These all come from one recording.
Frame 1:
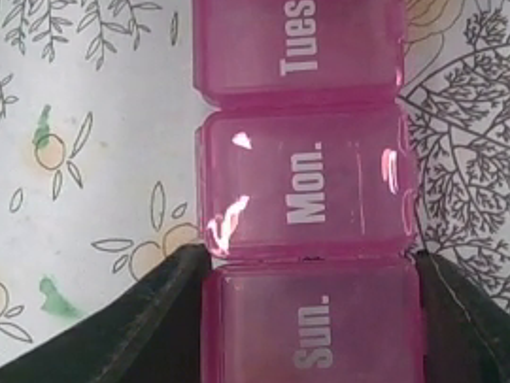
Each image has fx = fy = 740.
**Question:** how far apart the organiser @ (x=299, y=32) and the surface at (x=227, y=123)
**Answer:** 2.1 cm

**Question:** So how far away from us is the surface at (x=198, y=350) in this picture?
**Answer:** 13.5 cm

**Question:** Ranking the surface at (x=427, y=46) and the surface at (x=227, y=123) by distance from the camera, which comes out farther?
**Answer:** The surface at (x=427, y=46)

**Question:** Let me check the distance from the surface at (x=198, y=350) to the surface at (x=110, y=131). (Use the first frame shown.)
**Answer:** 6.7 cm

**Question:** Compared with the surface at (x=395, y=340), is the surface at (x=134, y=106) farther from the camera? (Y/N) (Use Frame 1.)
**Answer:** Y

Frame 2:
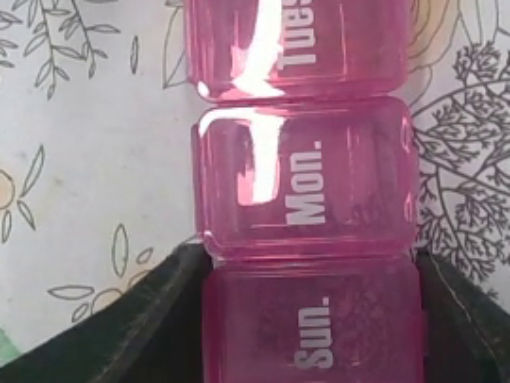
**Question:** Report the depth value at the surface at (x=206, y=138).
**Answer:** 13.6 cm

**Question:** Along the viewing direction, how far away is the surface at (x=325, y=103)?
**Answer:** 13.1 cm

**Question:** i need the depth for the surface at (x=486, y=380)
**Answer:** 8.5 cm

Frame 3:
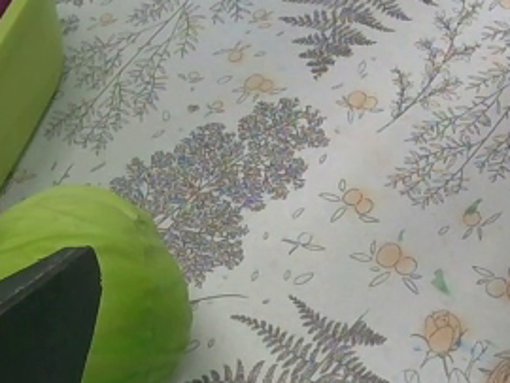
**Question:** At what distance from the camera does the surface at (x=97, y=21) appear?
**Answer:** 47.0 cm

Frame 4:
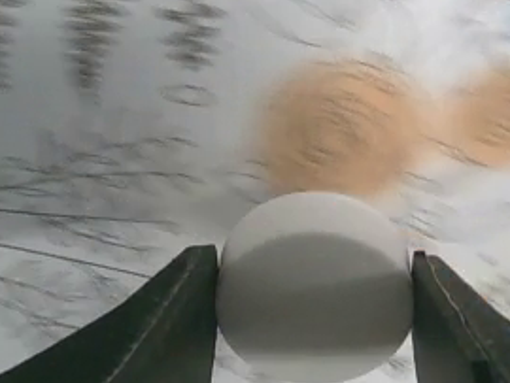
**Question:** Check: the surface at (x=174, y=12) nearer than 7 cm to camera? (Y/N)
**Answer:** N

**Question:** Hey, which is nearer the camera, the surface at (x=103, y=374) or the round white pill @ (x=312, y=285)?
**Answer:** The surface at (x=103, y=374)

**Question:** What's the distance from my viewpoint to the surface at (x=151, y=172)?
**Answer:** 16.8 cm

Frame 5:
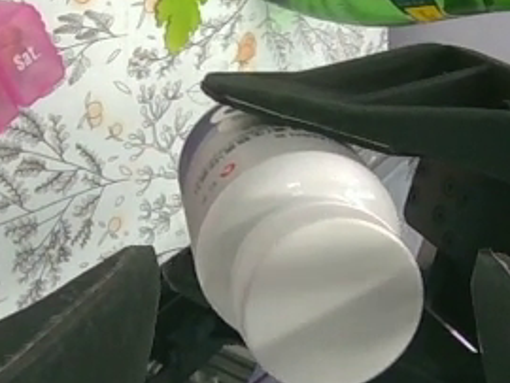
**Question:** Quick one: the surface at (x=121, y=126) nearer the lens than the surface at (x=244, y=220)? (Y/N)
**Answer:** N

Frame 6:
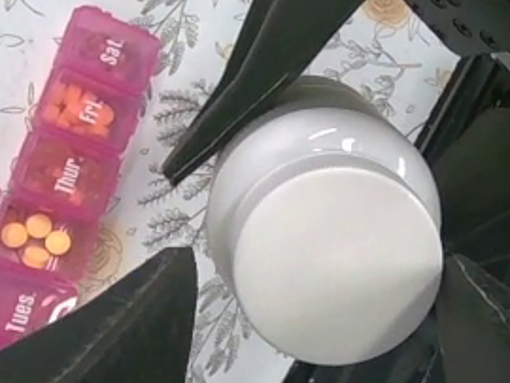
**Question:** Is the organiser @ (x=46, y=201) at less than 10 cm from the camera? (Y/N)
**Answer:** N

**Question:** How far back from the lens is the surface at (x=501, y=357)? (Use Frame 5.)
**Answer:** 12.3 cm

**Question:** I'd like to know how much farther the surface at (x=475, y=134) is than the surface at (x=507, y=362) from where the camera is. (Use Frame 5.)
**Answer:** 5.3 cm

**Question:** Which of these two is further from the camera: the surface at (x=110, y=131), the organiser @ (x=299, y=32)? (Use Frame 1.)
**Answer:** The surface at (x=110, y=131)

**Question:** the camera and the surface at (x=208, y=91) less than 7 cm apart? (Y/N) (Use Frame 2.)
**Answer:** N

